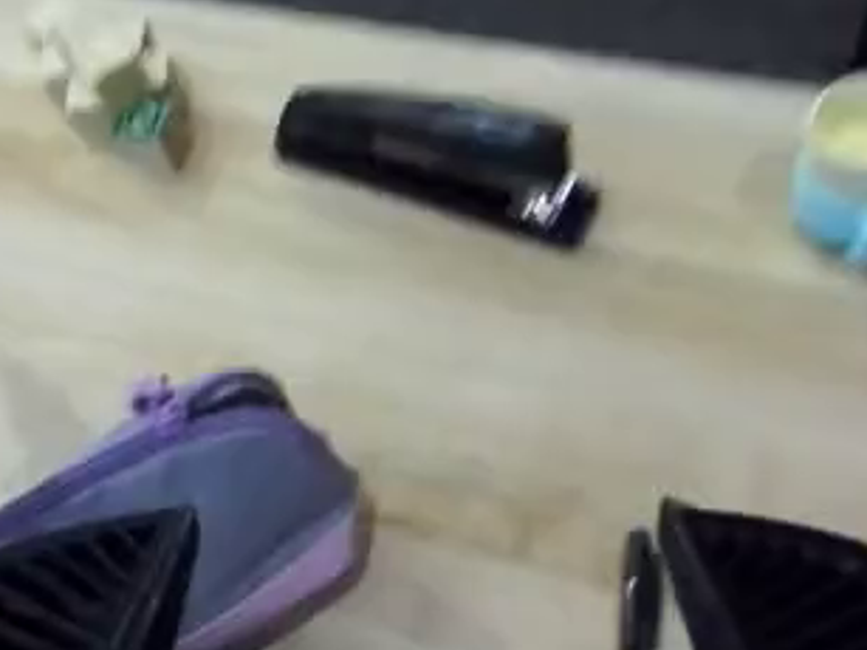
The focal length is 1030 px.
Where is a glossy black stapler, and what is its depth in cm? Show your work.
Location: (464, 154)
Edge pixels: (290, 99), (597, 195)
Apparent size = sqrt((597 - 290)^2 + (195 - 99)^2) = 322 px
True size: about 17.4 cm
Distance from the camera = focal length * true size / apparent size = 1030 * 17.4 / 322 = 55.7 cm
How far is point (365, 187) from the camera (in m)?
0.570
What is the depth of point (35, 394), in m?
0.533
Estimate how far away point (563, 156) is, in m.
0.495
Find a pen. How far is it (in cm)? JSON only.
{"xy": [639, 609], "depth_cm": 43.3}
